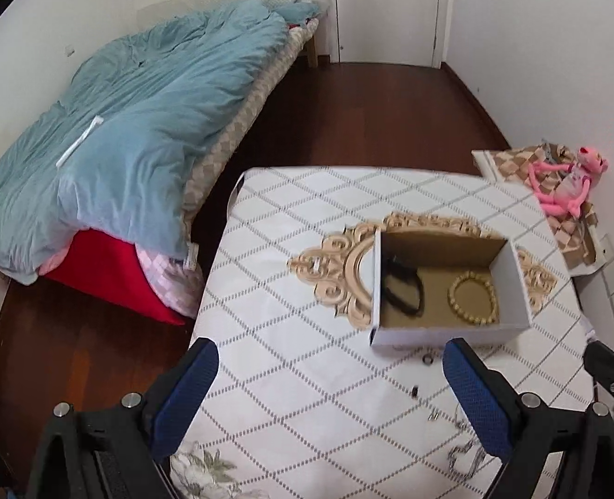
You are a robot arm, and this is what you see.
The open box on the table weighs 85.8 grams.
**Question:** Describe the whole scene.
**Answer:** A table with a white cloth in a diamond pattern stands in a room with a dark reddish-brown floor, and an open box and a few small pieces of jewelry lie on it. A bed with rumpled bedding is on the left, and a pink plush toy sits on the right. Two dark gripper fingers are visible at the bottom.

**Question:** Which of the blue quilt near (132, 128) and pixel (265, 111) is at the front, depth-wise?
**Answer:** the blue quilt near (132, 128)

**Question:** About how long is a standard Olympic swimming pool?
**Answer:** 50 meters

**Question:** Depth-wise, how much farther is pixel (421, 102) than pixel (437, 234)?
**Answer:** Pixel (421, 102) is farther by 116.6 centimetres.

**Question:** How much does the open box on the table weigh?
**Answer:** It weighs 85.8 grams.

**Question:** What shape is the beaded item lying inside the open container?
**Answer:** A round ring

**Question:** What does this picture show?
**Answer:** A bedroom seen from above a table with a white patterned cloth, where an open box holds two ring-shaped items and two dark gripper fingers reach in from the bottom.

